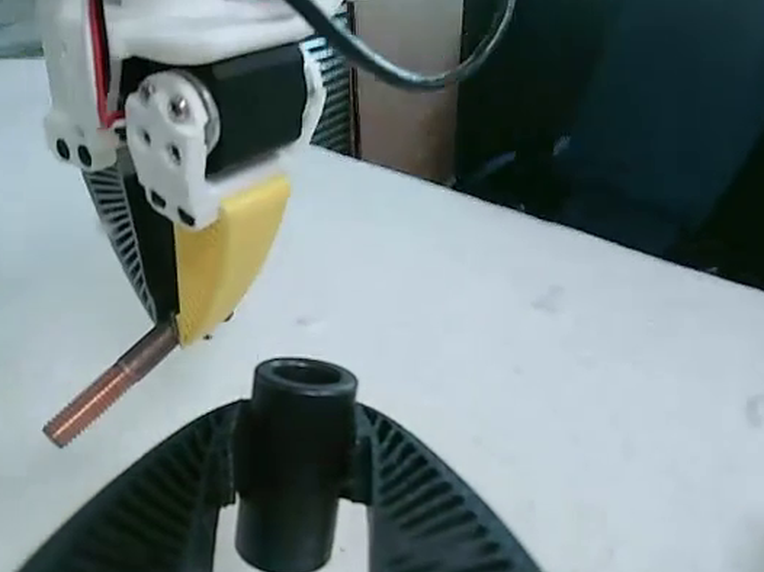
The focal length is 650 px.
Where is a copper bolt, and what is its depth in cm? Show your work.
Position in the image: (161, 341)
Endpoints: (51, 439), (174, 329)
Span in the image = sqrt((174 - 51)^2 + (439 - 329)^2) = 165 px
Real span: about 5.0 cm
Depth = focal length * real span / span in the image = 650 * 5.0 / 165 = 19.7 cm
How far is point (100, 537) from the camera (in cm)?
9.1
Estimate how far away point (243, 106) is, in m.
0.158
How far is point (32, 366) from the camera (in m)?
0.318
